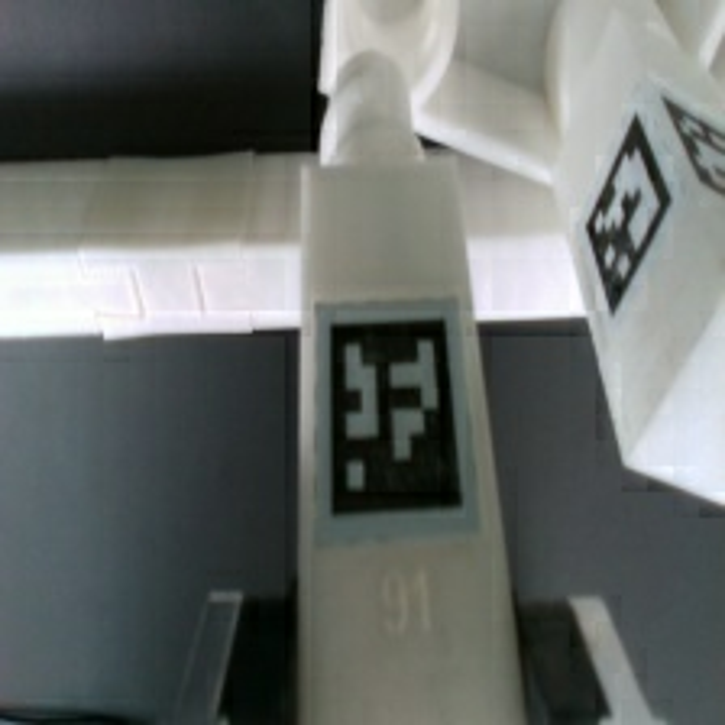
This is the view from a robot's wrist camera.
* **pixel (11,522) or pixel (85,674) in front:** pixel (11,522)
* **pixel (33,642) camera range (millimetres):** 309
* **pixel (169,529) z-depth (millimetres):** 267
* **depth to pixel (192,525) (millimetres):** 266
